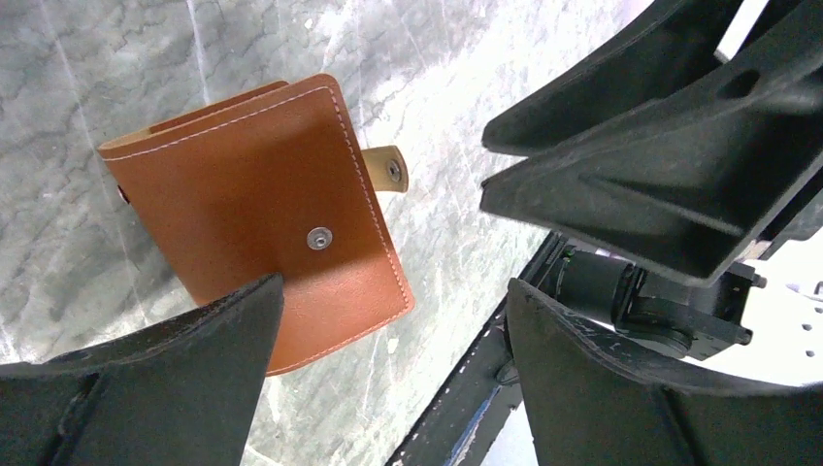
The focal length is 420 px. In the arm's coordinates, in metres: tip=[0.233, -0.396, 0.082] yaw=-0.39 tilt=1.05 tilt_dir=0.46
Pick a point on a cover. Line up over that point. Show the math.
Cover: pixel (252, 205)
Going straight down, the gripper lands at: (357, 274)
Offset right in the picture ~ -0.034 m
Offset up in the picture ~ 0.027 m
Picture right, in the arm's axes = (cos(yaw), sin(yaw)) = (cos(-0.39), sin(-0.39)) = (0.925, -0.380)
Picture up, in the arm's axes = (-sin(yaw), cos(yaw)) = (0.380, 0.925)
Move = offset right * picture right + offset up * picture up = -0.034 * (0.925, -0.380) + 0.027 * (0.380, 0.925) = (-0.021, 0.038) m
Goal = tip + move = (0.233, -0.396) + (-0.021, 0.038) = (0.212, -0.358) m
Length of the move = sqrt((-0.021)**2 + 0.038**2) = 0.043 m
Lined up before moving (within 0.02 m)? 0.043 >= 0.02, so no
